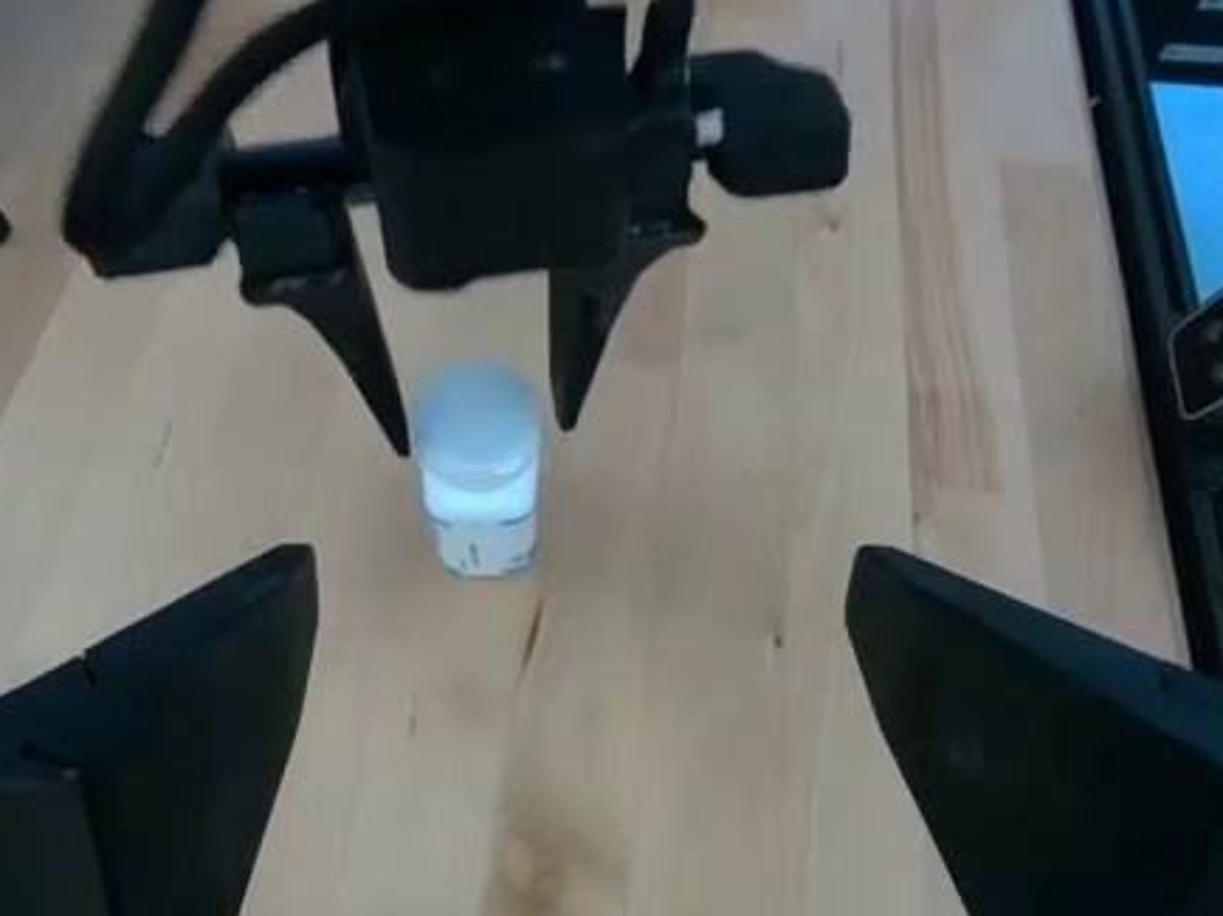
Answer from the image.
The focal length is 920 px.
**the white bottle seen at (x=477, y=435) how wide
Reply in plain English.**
To fit around the white bottle seen at (x=477, y=435), the fingers should spread 3.7 cm.

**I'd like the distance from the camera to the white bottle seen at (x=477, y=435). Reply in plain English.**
The camera sees the white bottle seen at (x=477, y=435) at a depth of 27.9 cm.

